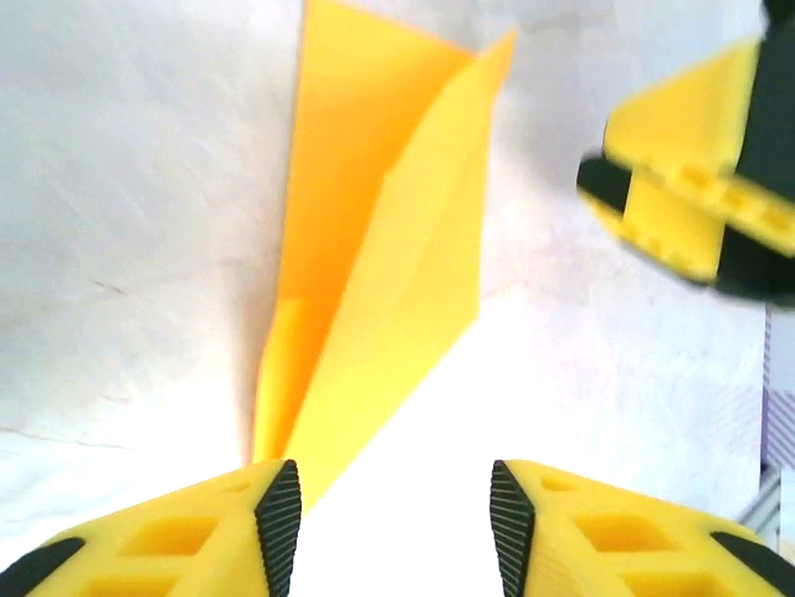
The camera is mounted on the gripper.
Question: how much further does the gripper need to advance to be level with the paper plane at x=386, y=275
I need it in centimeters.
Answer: approximately 9.6 cm

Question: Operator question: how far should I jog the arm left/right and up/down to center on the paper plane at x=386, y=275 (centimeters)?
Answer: left 0.2 cm, then up 0.2 cm

